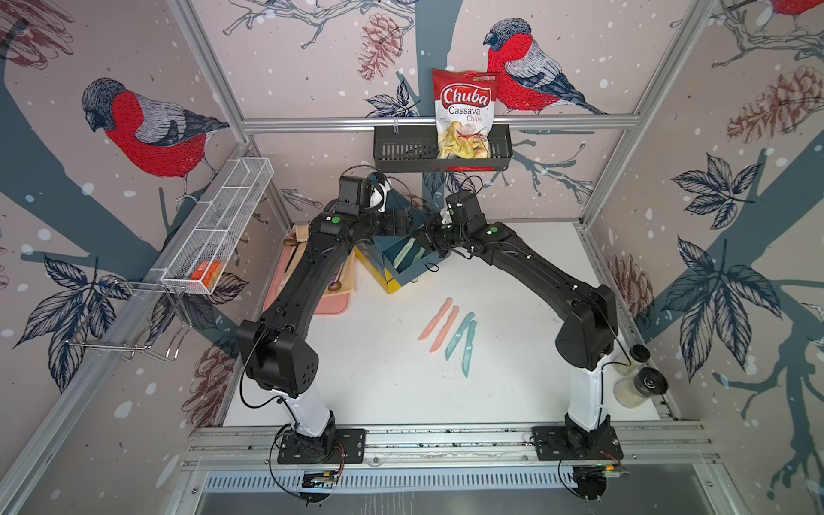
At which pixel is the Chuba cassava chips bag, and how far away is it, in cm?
(465, 101), 83.3 cm
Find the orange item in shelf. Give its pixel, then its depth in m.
(210, 277), 0.668 m
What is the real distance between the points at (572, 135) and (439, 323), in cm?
75.5
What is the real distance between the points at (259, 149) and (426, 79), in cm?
57.9
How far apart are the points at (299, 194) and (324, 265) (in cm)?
76.2
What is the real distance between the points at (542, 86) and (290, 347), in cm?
93.4
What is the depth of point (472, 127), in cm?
85.4
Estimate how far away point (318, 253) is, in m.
0.529
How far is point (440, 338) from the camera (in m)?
0.924
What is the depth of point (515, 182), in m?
1.175
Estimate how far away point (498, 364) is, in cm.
87.5
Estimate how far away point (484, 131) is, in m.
0.865
